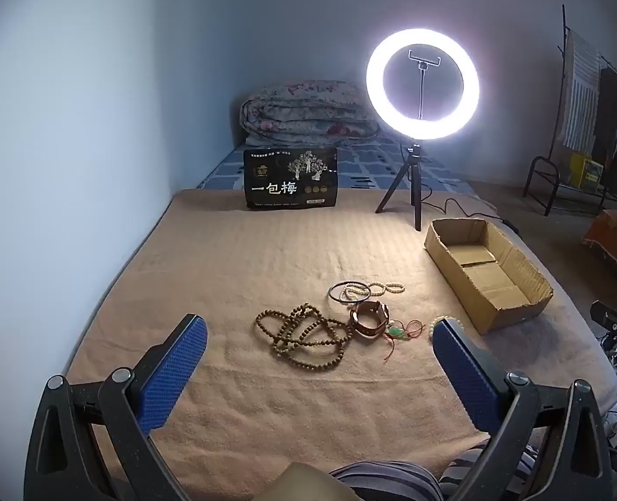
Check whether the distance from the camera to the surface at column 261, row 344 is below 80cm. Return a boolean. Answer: True
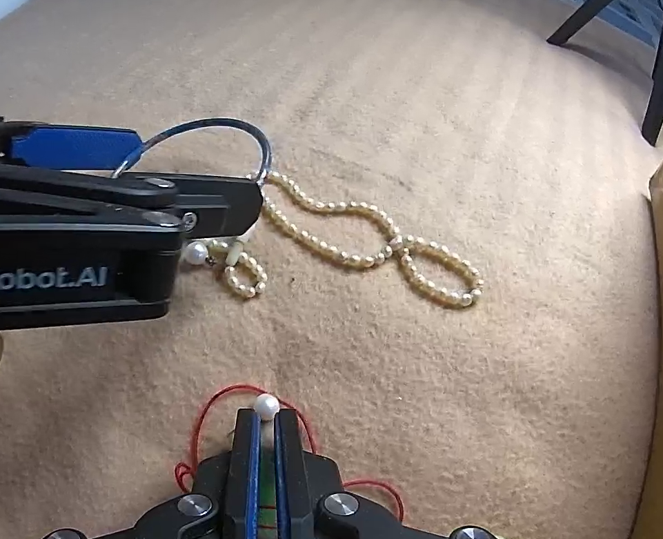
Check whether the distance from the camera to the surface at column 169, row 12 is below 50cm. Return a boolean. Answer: True
